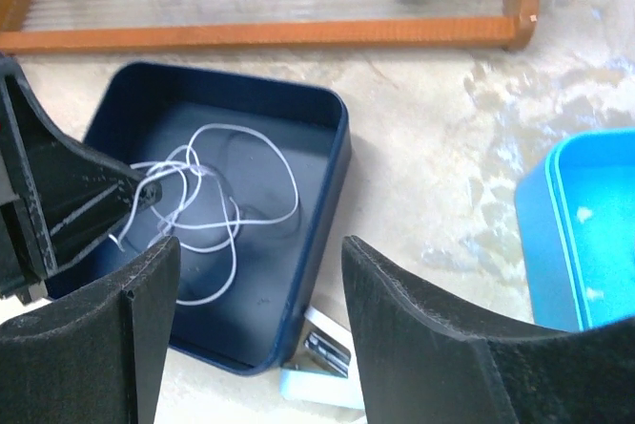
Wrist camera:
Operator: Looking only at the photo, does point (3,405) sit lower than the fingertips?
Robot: Yes.
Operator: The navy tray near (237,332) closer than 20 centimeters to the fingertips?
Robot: Yes.
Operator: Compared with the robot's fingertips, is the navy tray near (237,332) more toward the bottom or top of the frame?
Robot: Bottom.
